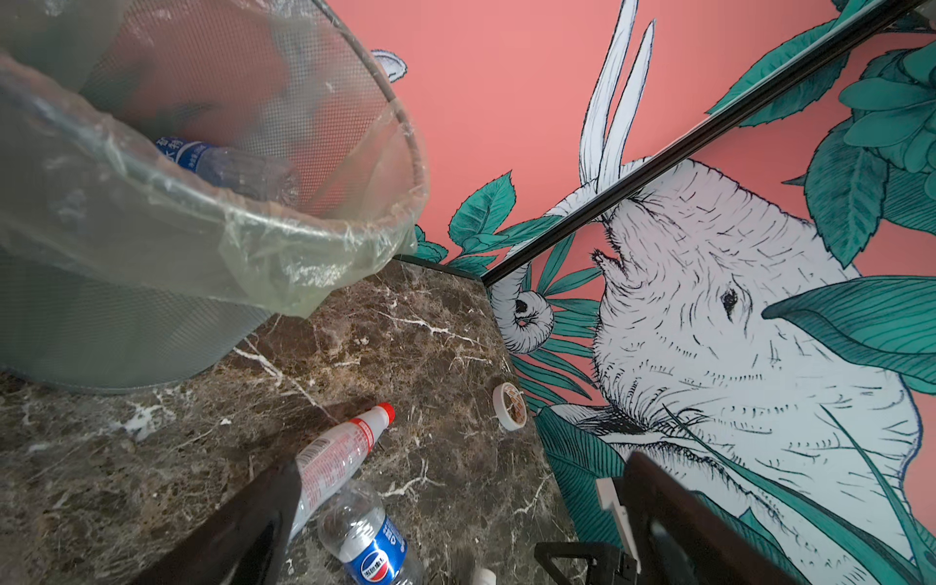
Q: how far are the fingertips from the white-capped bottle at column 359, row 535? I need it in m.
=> 0.313 metres
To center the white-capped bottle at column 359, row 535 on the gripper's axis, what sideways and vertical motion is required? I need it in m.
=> left 0.097 metres and down 0.269 metres
